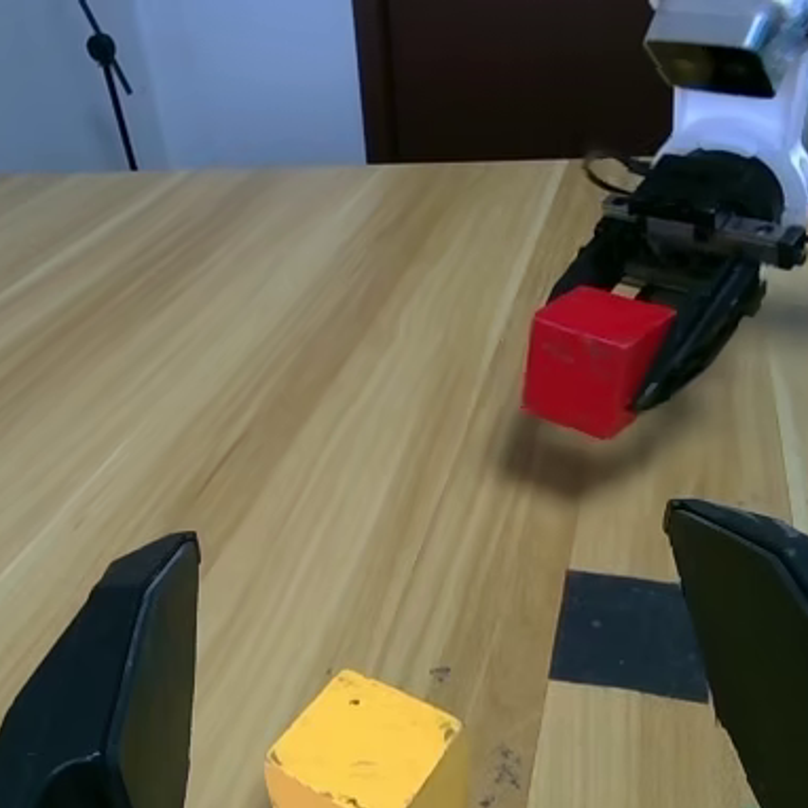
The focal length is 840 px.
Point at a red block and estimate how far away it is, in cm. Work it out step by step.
Location: (597, 339)
Endpoints: (568, 425), (612, 295)
Apparent size = √((612 − 568)² + (425 − 295)²) = 137 px
Real size ≈ 5.2 cm
Distance from the camera = focal length × real size ÷ apparent size = 840 × 5.2 ÷ 137 = 31.9 cm
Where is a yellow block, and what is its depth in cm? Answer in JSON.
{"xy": [366, 773], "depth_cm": 20.9}
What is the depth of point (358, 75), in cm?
184.9
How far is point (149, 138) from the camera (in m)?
2.038
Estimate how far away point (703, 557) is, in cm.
11.2
